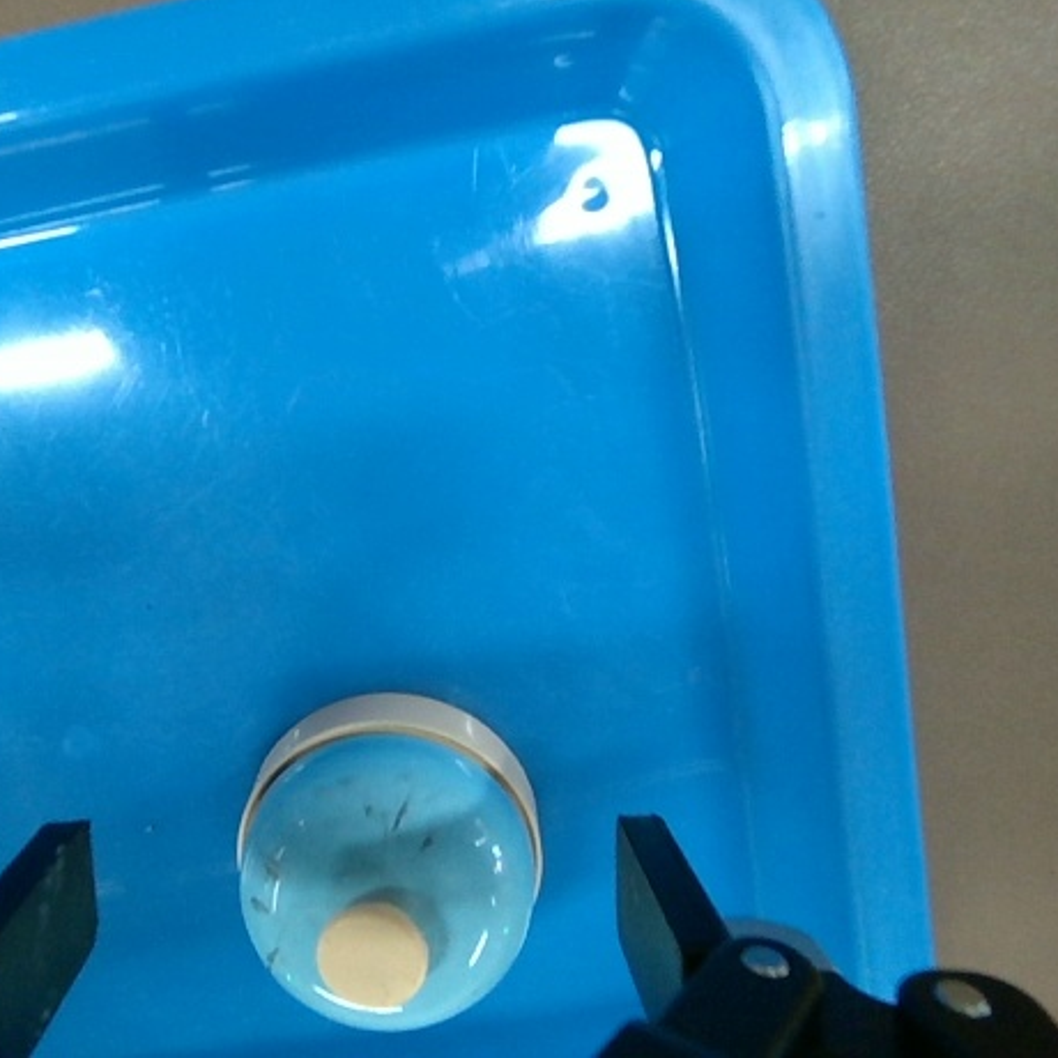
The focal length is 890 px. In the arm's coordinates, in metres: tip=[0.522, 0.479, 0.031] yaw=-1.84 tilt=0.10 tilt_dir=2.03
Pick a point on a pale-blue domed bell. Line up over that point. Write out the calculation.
Pale-blue domed bell: at (394, 859)
Going straight down, the gripper lands at: (354, 833)
Offset right in the picture ≈ 0.008 m
Offset up in the picture ≈ -0.003 m
Picture right, in the arm's axes = (cos(yaw), sin(yaw)) = (cos(-1.84), sin(-1.84)) = (-0.266, -0.964)
Picture up, in the arm's axes = (-sin(yaw), cos(yaw)) = (0.964, -0.266)
Move = offset right * picture right + offset up * picture up = 0.008 * (-0.266, -0.964) + (-0.003) * (0.964, -0.266) = (-0.005, -0.007) m
New position = tip + move = (0.522, 0.479) + (-0.005, -0.007) = (0.517, 0.472) m
Length of the move = sqrt((-0.005)^2 + (-0.007)^2) = 0.009 m
Lined up to begin with (within 0.02 m)? 0.009 < 0.02, so yes
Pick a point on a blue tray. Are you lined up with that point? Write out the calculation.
Blue tray: at (822, 417)
Going straight down, the gripper lands at: (354, 833)
Offset right in the picture ≈ 0.079 m
Offset up in the picture ≈ 0.077 m
Picture right, in the arm's axes = (cos(yaw), sin(yaw)) = (cos(-1.84), sin(-1.84)) = (-0.266, -0.964)
Picture up, in the arm's axes = (-sin(yaw), cos(yaw)) = (0.964, -0.266)
Move = offset right * picture right + offset up * picture up = 0.079 * (-0.266, -0.964) + 0.077 * (0.964, -0.266) = (0.053, -0.097) m
New position = tip + move = (0.522, 0.479) + (0.053, -0.097) = (0.575, 0.382) m
Length of the move = sqrt(0.053^2 + (-0.097)^2) = 0.111 m
Lined up (within 0.02 m)? 0.111 >= 0.02, so no
